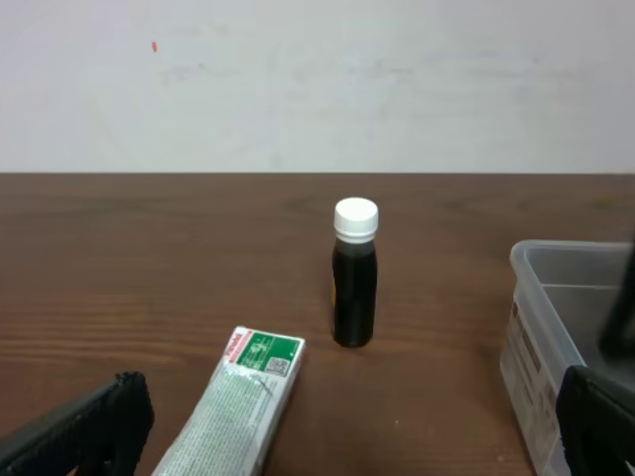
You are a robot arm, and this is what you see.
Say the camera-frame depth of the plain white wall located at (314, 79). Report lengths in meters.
0.552 m.

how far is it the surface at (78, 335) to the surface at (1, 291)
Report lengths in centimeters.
11.0 cm.

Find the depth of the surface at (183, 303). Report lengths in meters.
0.384 m.

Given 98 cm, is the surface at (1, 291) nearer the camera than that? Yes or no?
Yes.

